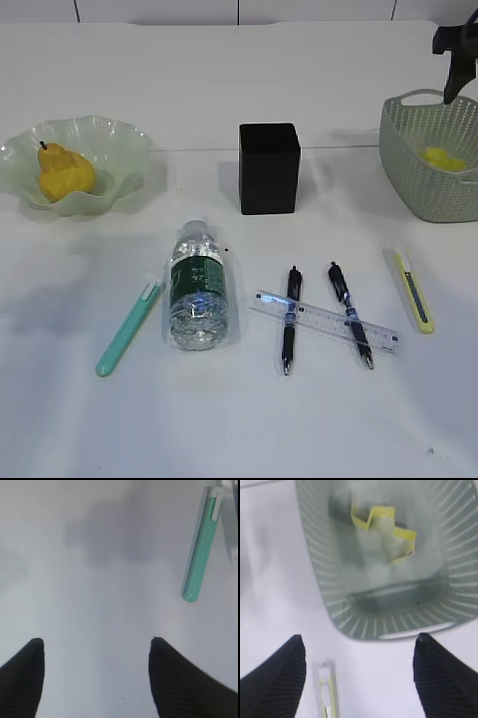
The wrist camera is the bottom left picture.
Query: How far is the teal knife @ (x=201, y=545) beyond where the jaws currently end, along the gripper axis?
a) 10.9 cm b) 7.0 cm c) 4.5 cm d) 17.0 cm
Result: d
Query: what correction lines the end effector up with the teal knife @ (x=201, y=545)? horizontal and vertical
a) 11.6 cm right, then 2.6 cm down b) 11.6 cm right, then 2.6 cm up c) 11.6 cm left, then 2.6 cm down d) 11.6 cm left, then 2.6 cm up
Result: b
